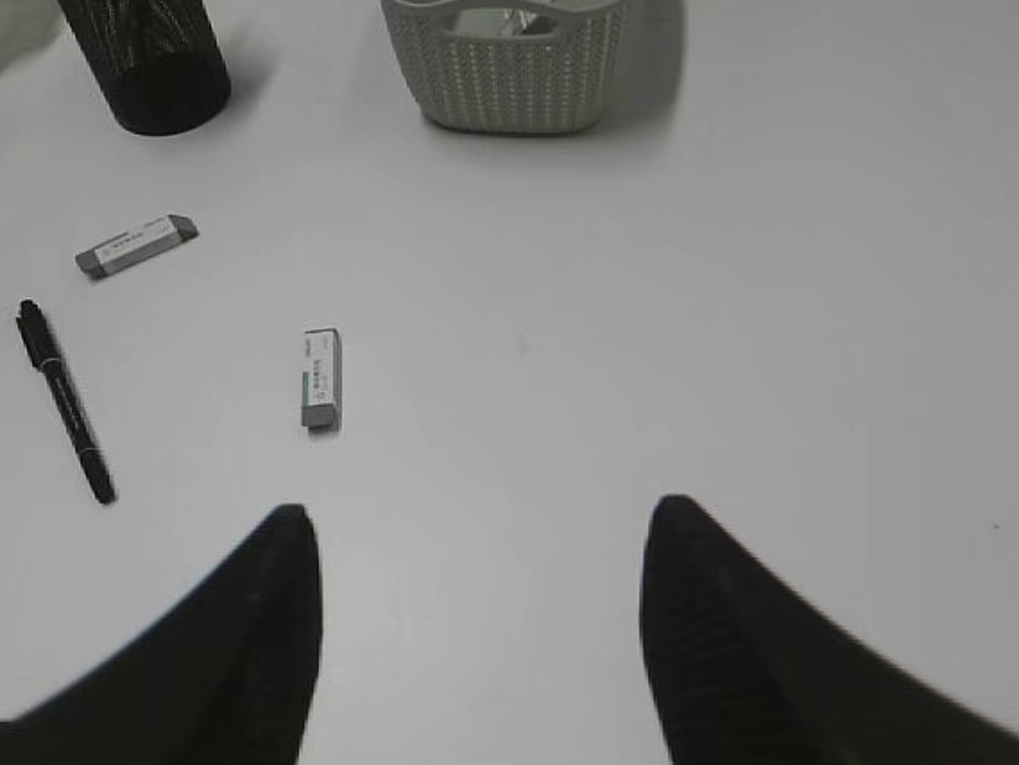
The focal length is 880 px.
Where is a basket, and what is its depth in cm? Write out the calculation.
Pixel: (547, 83)
Opposite edges: (400, 61), (625, 61)
Span in pixels = 625 - 400 = 225 px
Physical span ~ 12.6 cm
Depth = focal length * physical span / span in pixels = 880 * 12.6 / 225 = 49.3 cm
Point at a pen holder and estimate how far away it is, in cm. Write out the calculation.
Pixel: (149, 43)
Opposite edges: (92, 70), (210, 28)
Span in pixels = sqrt((210 - 92)**2 + (70 - 28)**2) = 125 px
Physical span ~ 7.4 cm
Depth = focal length * physical span / span in pixels = 880 * 7.4 / 125 = 52.1 cm
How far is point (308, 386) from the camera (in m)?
0.416
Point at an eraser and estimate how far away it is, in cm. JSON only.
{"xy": [323, 343], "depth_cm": 43.1}
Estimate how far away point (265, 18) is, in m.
0.618
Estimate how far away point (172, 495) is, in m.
0.398
